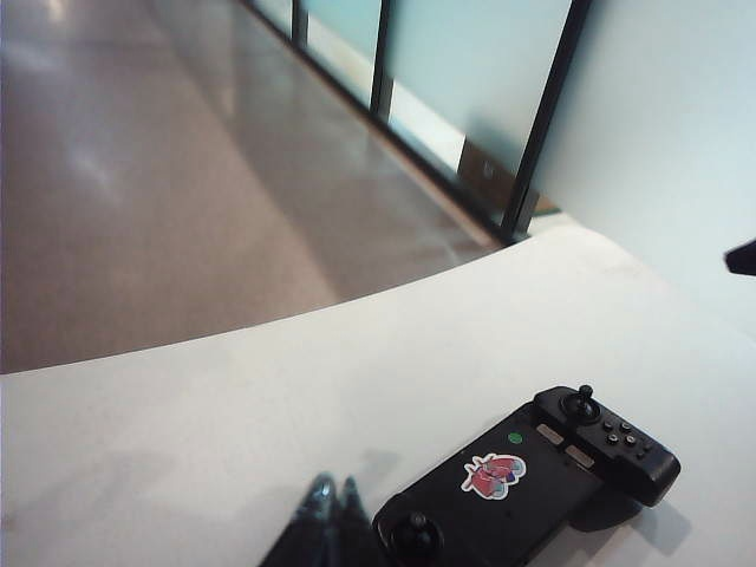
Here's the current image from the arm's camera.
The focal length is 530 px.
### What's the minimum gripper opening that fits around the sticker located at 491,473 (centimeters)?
I'd say 3.6 cm.

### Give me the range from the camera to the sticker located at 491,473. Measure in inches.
Roughly 15.0 in from the viewpoint.

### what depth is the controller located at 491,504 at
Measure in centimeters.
It's about 36.0 cm away.

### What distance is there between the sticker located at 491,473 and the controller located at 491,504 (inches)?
~1.0 in

